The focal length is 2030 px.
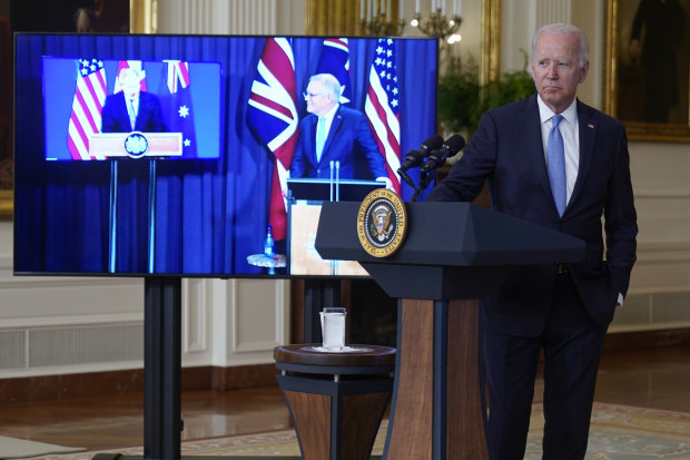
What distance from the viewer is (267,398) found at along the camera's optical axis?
1248 cm

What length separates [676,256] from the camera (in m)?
18.1

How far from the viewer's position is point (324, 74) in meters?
7.72

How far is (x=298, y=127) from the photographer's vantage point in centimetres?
774

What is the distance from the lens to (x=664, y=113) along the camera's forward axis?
1774 centimetres

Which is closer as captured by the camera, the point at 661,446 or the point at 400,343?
the point at 400,343

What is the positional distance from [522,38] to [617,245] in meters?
9.89

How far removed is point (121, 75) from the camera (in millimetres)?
7769

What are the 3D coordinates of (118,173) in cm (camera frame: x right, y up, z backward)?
(-87, 22, -780)

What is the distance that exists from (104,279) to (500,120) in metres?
6.56

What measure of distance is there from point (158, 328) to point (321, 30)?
623 cm

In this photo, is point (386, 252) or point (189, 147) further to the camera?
point (189, 147)

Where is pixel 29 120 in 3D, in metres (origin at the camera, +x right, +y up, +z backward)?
(-1.22, 0.42, -7.85)

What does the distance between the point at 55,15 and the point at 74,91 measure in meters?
4.35

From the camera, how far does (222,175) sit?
307 inches

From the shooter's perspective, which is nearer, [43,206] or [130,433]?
[43,206]

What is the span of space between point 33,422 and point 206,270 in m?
3.29

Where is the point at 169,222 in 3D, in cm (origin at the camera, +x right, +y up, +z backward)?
(-67, 3, -781)

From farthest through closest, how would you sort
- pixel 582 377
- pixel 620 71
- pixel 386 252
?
pixel 620 71 > pixel 582 377 > pixel 386 252

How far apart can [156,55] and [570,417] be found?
8.12 feet

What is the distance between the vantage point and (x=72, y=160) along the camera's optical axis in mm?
7841

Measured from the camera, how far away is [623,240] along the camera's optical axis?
20.4 feet

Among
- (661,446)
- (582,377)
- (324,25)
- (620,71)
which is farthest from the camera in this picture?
(620,71)
